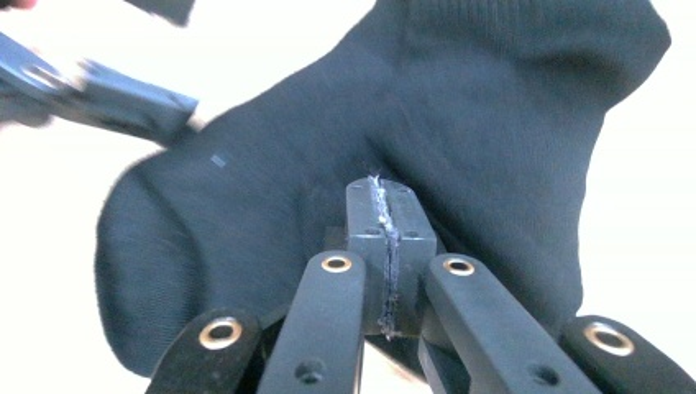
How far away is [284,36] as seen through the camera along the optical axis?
0.557ft

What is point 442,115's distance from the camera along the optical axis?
0.131 m

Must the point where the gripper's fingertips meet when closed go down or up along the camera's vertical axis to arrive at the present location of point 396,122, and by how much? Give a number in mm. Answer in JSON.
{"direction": "up", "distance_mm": 35}

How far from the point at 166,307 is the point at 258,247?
0.030 m

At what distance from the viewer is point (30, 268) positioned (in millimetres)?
120

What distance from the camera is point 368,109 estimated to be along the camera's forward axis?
14.0 cm

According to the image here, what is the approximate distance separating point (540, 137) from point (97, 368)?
157 millimetres

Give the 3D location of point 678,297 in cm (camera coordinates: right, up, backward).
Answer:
(10.4, -3.2, -11.1)

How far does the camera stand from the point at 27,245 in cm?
12.4

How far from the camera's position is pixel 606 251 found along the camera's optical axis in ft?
0.389

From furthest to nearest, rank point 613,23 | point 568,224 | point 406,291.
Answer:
point 613,23, point 568,224, point 406,291

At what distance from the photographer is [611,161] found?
132mm

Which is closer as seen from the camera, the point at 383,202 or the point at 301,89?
the point at 383,202

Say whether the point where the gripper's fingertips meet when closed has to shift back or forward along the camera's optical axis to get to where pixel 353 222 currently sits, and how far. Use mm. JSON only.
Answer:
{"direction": "back", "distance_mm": 28}

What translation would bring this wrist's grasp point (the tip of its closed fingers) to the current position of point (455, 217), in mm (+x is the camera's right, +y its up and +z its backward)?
(26, 0, -2)

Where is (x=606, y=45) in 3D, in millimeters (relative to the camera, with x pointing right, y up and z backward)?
(90, 53, -123)

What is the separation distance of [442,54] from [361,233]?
0.092 meters

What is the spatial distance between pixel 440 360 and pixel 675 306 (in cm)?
9.1

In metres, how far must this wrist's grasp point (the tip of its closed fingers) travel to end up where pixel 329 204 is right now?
0.018

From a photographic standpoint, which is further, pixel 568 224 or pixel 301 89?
pixel 301 89

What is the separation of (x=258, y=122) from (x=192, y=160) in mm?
30

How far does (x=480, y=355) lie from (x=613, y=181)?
0.113 metres

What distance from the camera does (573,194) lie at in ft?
0.358

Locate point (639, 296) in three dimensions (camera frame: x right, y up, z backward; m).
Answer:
(0.092, -0.031, -0.111)

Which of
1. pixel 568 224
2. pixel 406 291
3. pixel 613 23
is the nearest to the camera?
pixel 406 291

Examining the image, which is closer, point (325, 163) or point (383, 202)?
point (383, 202)

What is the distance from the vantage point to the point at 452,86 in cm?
13.4
